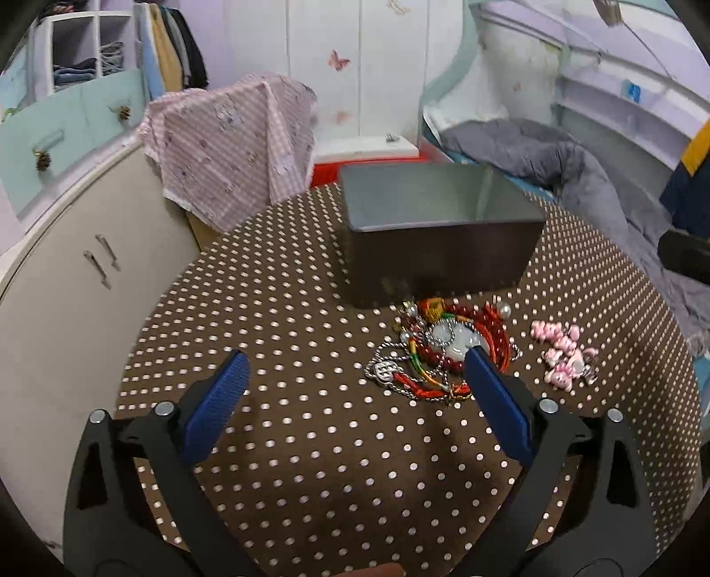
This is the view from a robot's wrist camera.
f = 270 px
* **true distance the surface at column 502, row 474 to the dark grey box at column 435, row 262:** 13.7 centimetres
* **the surface at column 540, row 78 rearward offset from the dark grey box at column 435, row 262:** 107.2 centimetres
* **the surface at column 143, row 270-the surface at column 372, row 386 closer to camera:** the surface at column 372, row 386
* **straight-line distance the surface at column 398, row 174 to the brown polka-dot table at column 310, row 444:** 19.0 centimetres
* **proximity winner the brown polka-dot table at column 310, row 444 vs the pink checked cloth at column 231, row 142:** the brown polka-dot table
* **the surface at column 398, row 174 depth estimate:** 19.7 centimetres
* **shallower of the surface at column 502, row 474 and the surface at column 431, row 137:** the surface at column 502, row 474
